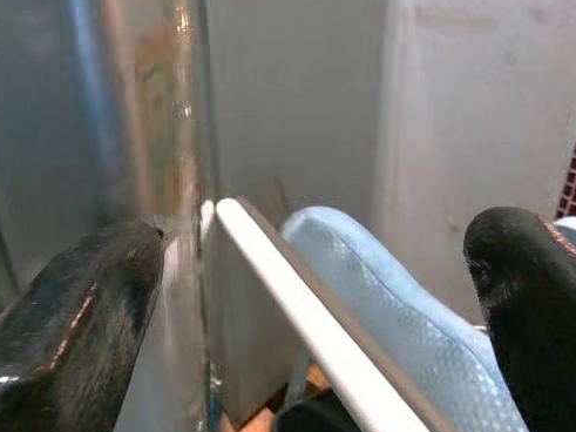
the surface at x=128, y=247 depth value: 3.3 inches
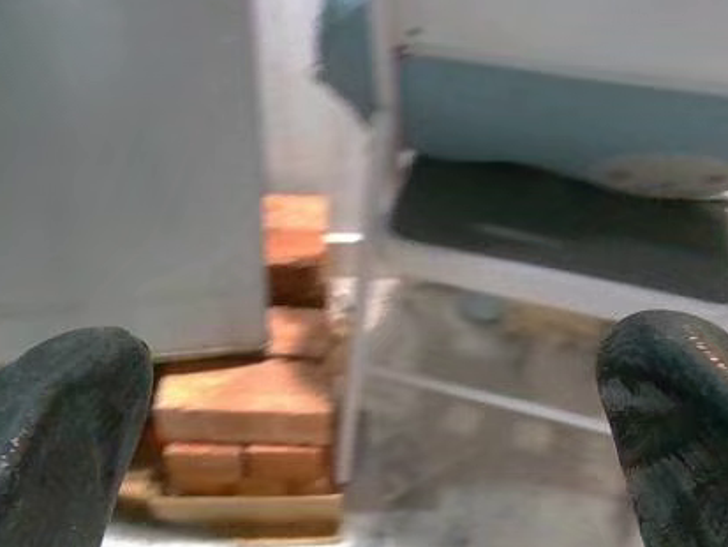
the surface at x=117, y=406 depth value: 3.4 inches
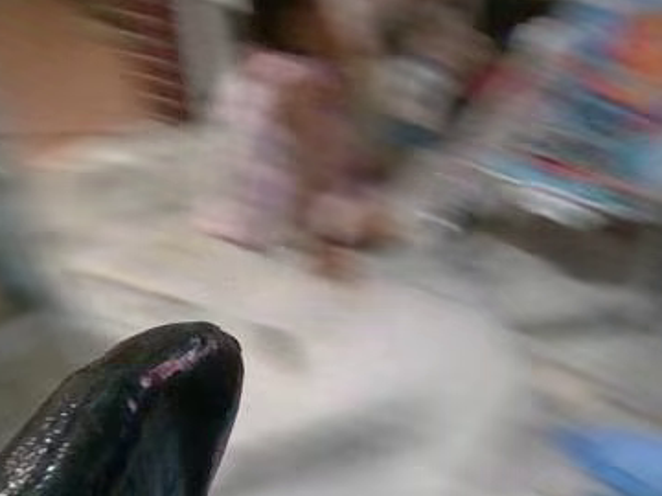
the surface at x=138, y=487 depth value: 2.9 inches
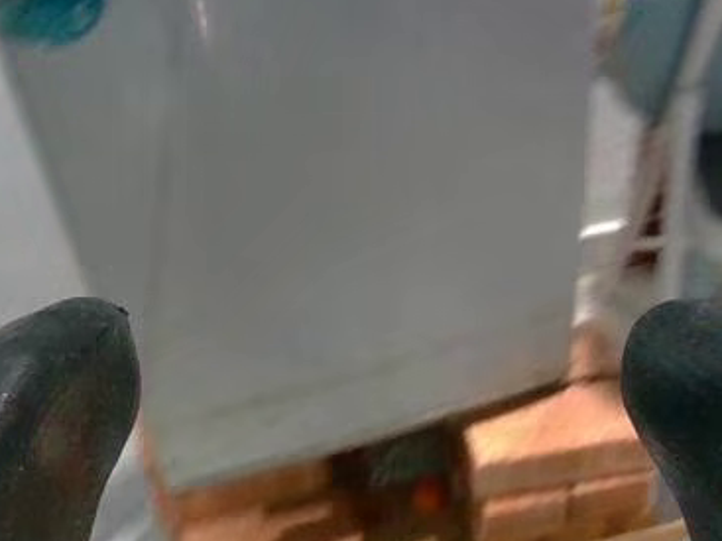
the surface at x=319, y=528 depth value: 36.1 inches
